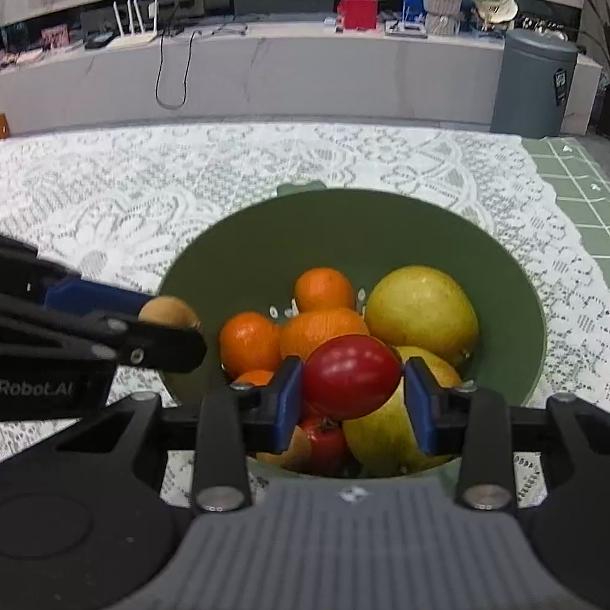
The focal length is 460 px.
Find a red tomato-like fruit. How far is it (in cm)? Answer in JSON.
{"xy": [349, 375], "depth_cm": 13.4}
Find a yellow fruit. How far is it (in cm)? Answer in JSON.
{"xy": [417, 306], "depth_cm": 25.0}
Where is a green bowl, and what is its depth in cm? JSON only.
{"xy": [248, 260], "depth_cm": 28.4}
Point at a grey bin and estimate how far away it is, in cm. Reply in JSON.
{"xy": [538, 65], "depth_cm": 123.5}
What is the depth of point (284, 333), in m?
0.234
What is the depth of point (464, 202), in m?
0.441
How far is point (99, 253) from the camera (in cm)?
36.4
